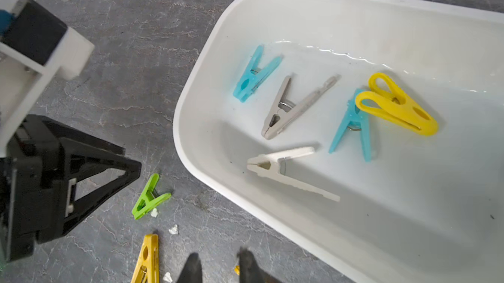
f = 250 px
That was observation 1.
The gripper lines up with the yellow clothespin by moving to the right.
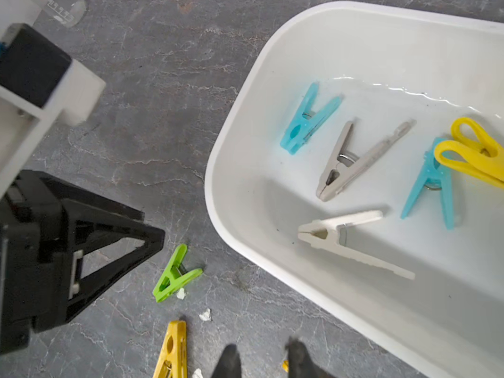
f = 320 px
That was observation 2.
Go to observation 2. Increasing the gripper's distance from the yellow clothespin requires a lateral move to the left.
